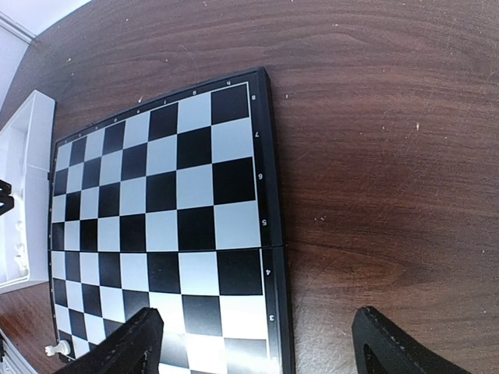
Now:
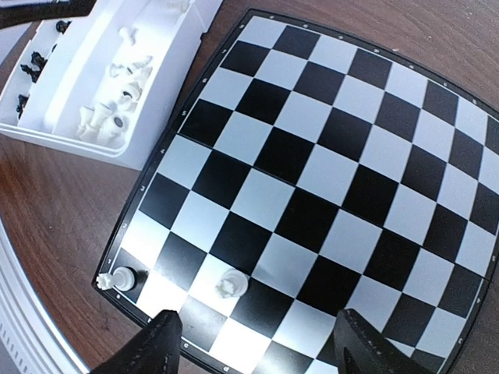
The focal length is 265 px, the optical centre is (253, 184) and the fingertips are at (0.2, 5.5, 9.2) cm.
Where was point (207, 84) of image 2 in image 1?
[52, 211]
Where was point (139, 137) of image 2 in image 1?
[35, 263]
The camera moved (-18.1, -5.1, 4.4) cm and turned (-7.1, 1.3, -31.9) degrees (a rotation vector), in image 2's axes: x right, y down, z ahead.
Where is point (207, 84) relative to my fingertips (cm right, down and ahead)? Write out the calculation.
Same point in image 1: (52, 211)
Lens distortion: too large to triangulate
Depth by eye: about 19.5 cm
Right of the camera: about -3.6 cm
Down from the camera: about -7.8 cm
Offset = (right, down, depth) - fingertips = (-3.6, -7.8, 19.5) - (0.2, 5.5, 9.2) = (-3.8, -13.3, 10.3) cm
Between the fingers? no
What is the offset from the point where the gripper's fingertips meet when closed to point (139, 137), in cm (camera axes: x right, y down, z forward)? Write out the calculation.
Same point in image 1: (35, 263)
Lens distortion: too large to triangulate
Depth by eye: about 17.8 cm
Right of the camera: about -8.2 cm
Down from the camera: about -3.4 cm
Offset = (right, down, depth) - fingertips = (-8.2, -3.4, 17.8) - (0.2, 5.5, 9.2) = (-8.4, -8.9, 8.6) cm
Between the fingers? no
